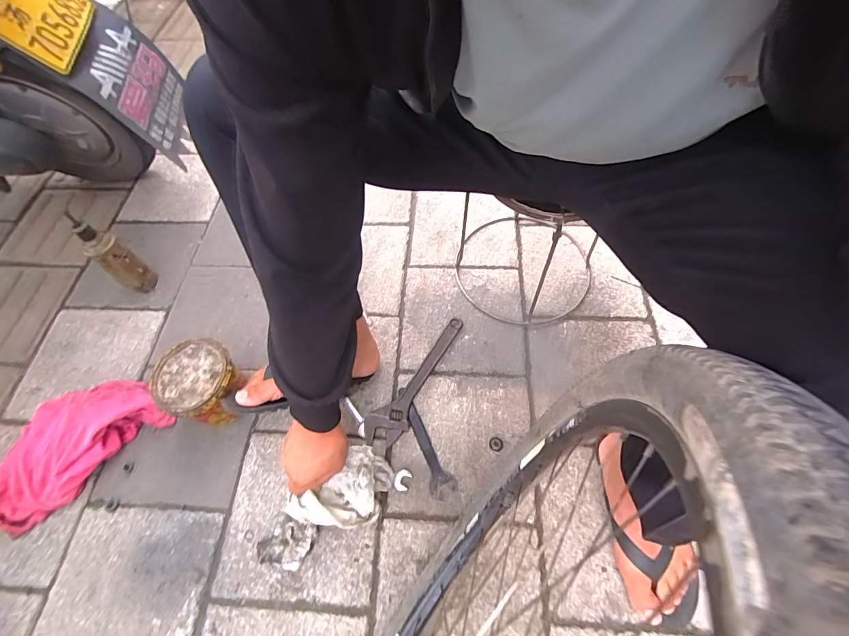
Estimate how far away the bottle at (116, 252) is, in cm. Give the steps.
Edges: (64, 214), (154, 289)
Actual size across the view: about 23.9 cm
Size in pixels = sqrt((154 - 64)^2 + (289 - 214)^2) = 117 px
Focal length: about 400 px
Depth = focal length * actual size / size in pixels = 400 * 23.9 / 117 = 81.7 cm
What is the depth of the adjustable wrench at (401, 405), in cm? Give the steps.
Edges: (463, 323), (362, 436)
Actual size across the view: about 28.6 cm
Size in pixels = sqrt((463 - 362)^2 + (436 - 323)^2) = 152 px
Depth = focal length * actual size / size in pixels = 400 * 28.6 / 152 = 75.3 cm
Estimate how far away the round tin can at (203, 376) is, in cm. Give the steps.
Edges: (148, 381), (244, 381)
Actual size across the view: about 17.0 cm
Size in pixels = 244 - 148 = 96 px
Depth = focal length * actual size / size in pixels = 400 * 17.0 / 96 = 70.8 cm
